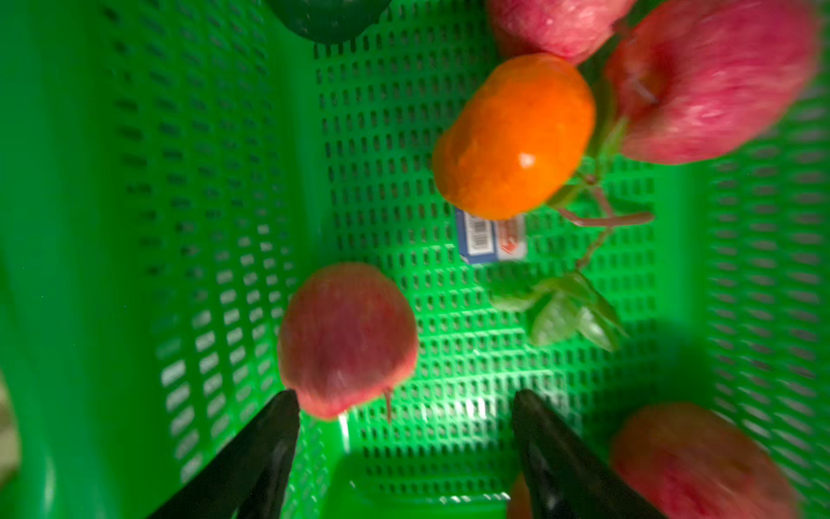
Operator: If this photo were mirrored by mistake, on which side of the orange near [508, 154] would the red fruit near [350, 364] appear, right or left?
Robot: Right
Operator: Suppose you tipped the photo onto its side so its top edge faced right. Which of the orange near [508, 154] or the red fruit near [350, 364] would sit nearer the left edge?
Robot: The red fruit
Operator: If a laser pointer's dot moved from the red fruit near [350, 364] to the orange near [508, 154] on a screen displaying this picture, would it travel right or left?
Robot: Right
